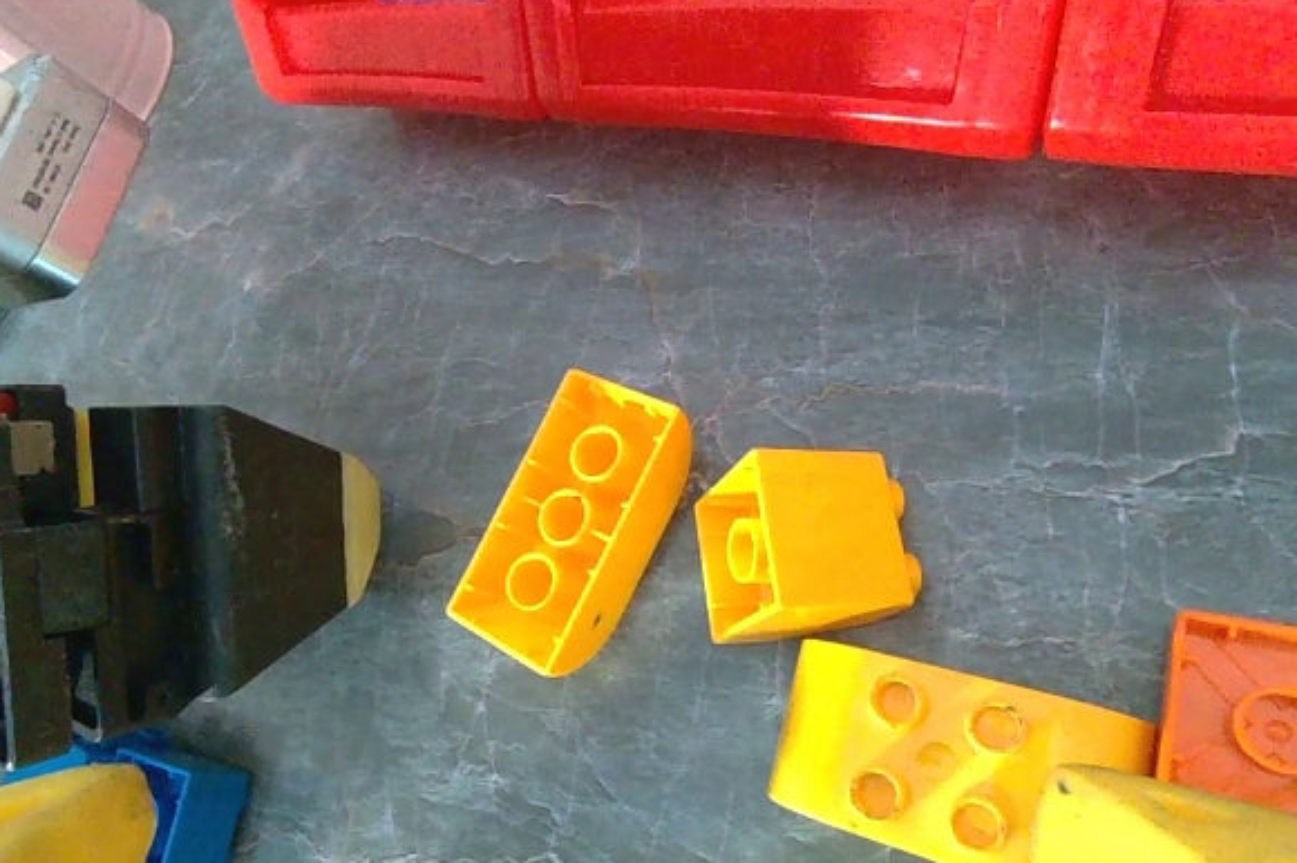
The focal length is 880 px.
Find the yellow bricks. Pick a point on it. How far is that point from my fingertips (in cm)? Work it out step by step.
Where the fingertips would meet: pixel (593, 808), depth ≈ 9.3 cm
Yellow bricks: pixel (571, 522), depth ≈ 20.0 cm
Forward = object depth - fingertip depth = 20.0 - 9.3 = 10.7 cm
Right of the fingertips ≈ -0.5 cm
Down from the fingertips ≈ -2.6 cm
Straight-line distance = sqrt(forward^2 + right^2 + down^2) = sqrt(10.7^2 + (-0.5)^2 + (-2.6)^2) = 11.0 cm
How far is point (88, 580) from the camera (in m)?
0.154
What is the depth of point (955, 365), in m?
0.186
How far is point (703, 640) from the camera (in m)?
0.194
